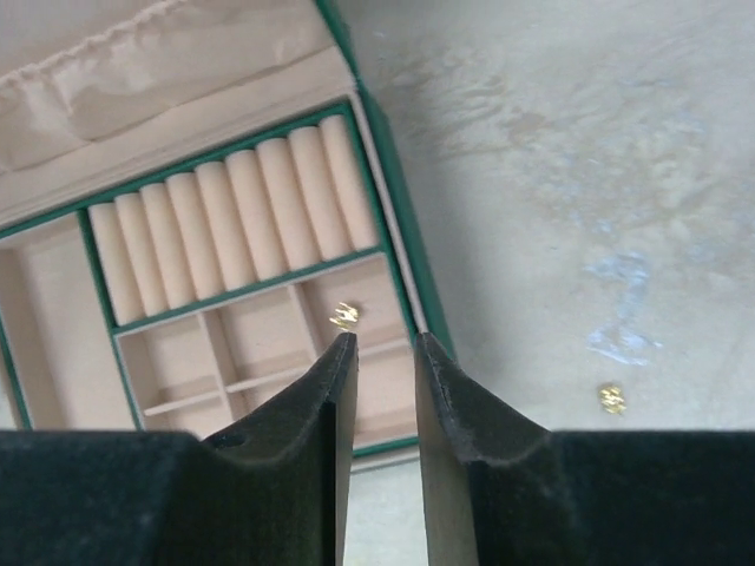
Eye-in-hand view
* **the gold stud seen at (611,395) forward offset from fingertips along the gripper's axis:** 0.042m
* **fingertip-to-gold stud seen at (611,395) lateral offset:** right by 0.117m
